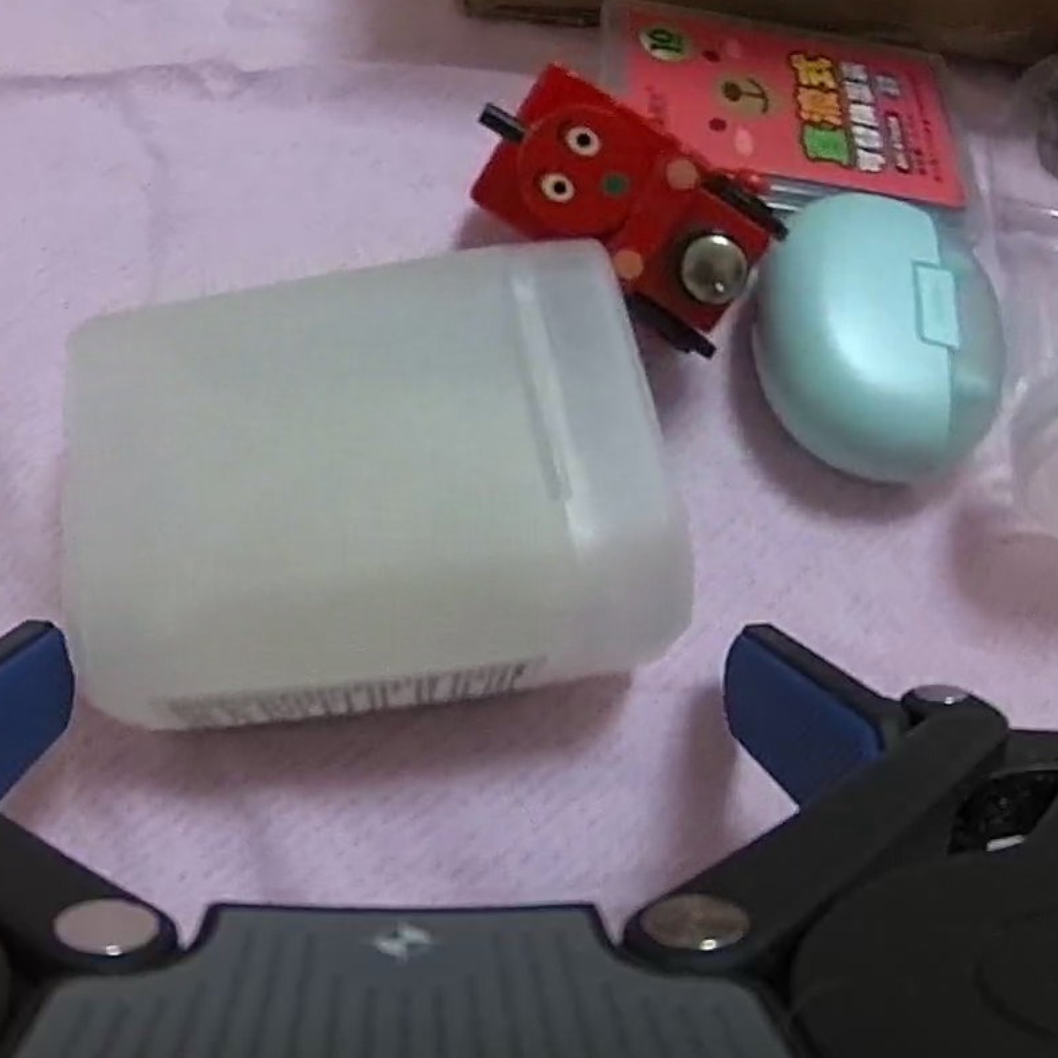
**What's the frosted plastic container located at 371,489's width?
A) 8.1 centimeters B) 5.7 centimeters**
A) 8.1 centimeters

**Estimate the distance between the camera and the frosted plastic container located at 371,489.
A) 12.9 centimeters B) 21.5 centimeters**
A) 12.9 centimeters

**Depth to the pink cloth, please.
A) 62.1 centimeters B) 23.3 centimeters C) 38.1 centimeters**
B) 23.3 centimeters

